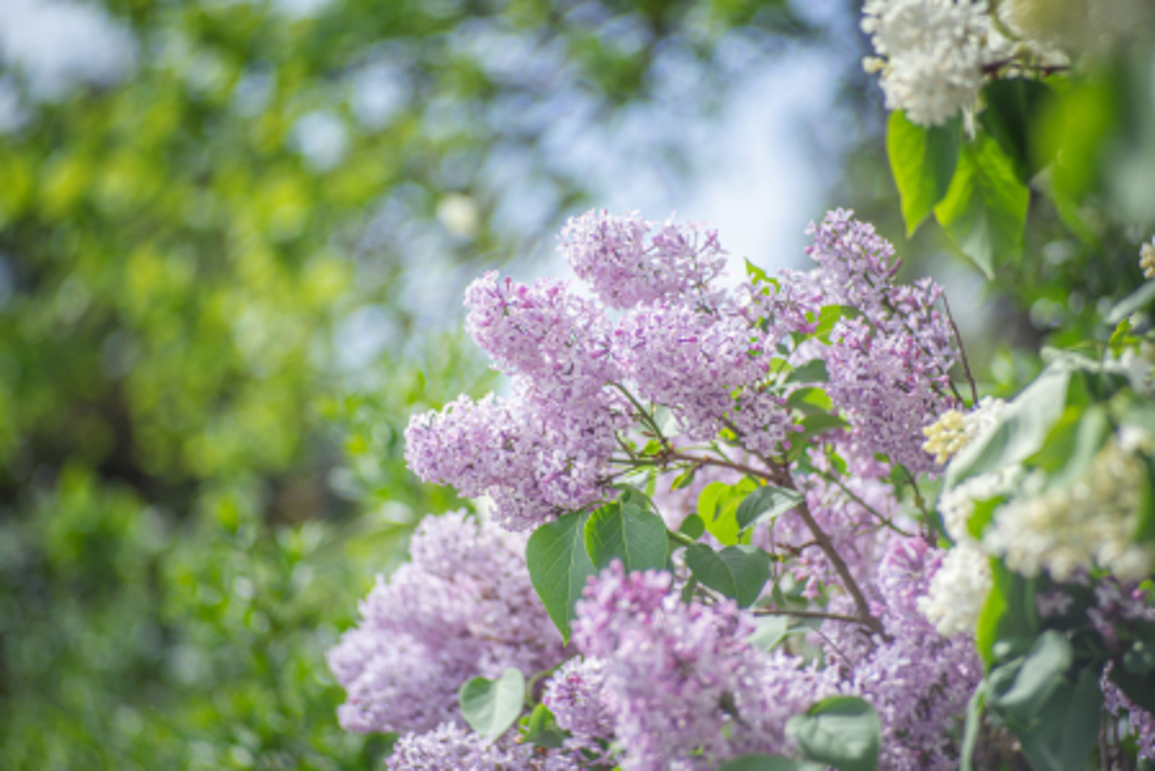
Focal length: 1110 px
The lilac flower cluster located at <608, 363> is how far from the brown stem located at <814, 530>?
A: 0.161 m B: 0.097 m
A
Report the depth value at the brown stem located at <814, 530>.
A: 1.259 m B: 0.299 m C: 0.614 m D: 0.146 m
C
Not the length, the width: how wide is the brown stem located at <814, 530>?
0.006 m.
What distance separates the green leaf located at <986, 206> from the heart-shaped leaf located at <731, 571>?
A: 0.209 m B: 0.419 m C: 0.104 m D: 0.840 m
A
For a two-finger grasp, how wide is the green leaf located at <986, 206>?
A: 0.094 m B: 0.044 m C: 0.020 m
B
What is the length of the lilac flower cluster located at <608, 363> at its widest or tallest, whichever is longer?
A: 0.106 m B: 0.426 m C: 0.212 m
C
Give me the range from the camera to the lilac flower cluster located at <608, 363>.
A: 0.548 m B: 0.331 m C: 1.506 m D: 0.909 m
A
